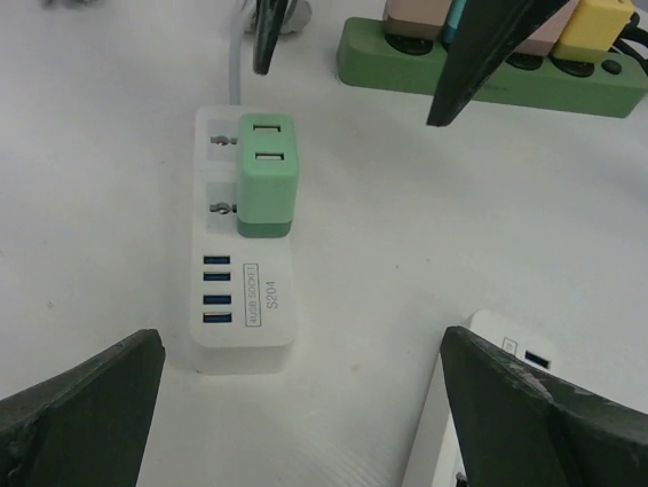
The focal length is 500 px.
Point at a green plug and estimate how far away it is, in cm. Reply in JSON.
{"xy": [269, 166], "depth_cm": 21.0}
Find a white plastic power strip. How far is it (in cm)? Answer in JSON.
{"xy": [242, 289], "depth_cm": 23.0}
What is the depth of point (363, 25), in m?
0.368
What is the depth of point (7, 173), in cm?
28.1
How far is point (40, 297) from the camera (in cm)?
24.4
